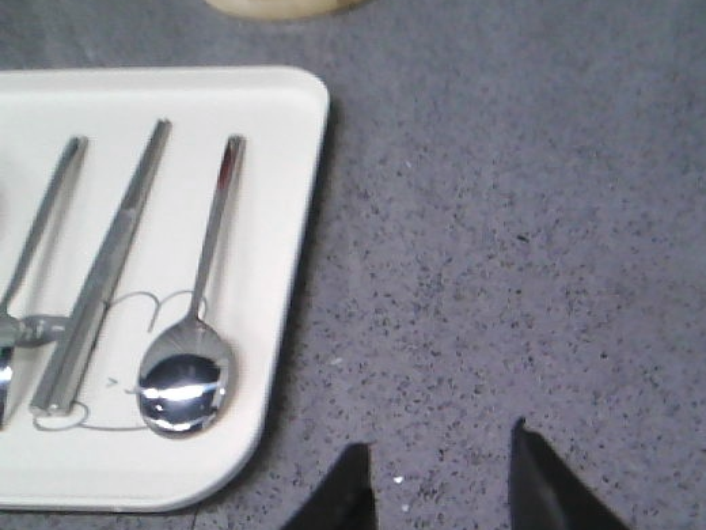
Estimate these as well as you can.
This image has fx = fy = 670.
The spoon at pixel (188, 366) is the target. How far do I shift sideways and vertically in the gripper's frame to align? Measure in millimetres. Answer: 100 mm left, 46 mm down
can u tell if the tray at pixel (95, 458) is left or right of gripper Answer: left
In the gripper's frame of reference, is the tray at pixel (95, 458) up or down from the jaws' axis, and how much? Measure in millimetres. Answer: 75 mm down
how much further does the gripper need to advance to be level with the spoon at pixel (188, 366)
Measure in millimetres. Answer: 142 mm
